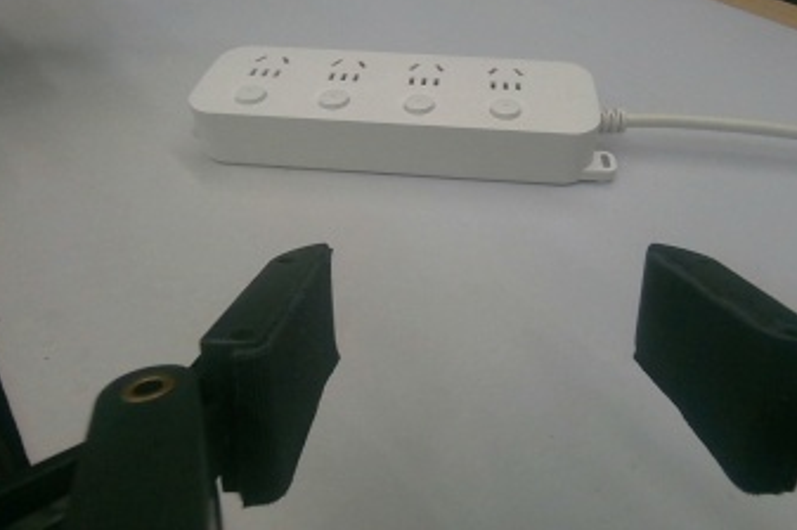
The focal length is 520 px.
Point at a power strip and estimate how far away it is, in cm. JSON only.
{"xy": [344, 110], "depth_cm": 24.7}
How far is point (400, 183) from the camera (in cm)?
25.9
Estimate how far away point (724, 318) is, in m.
0.078
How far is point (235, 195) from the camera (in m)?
0.252
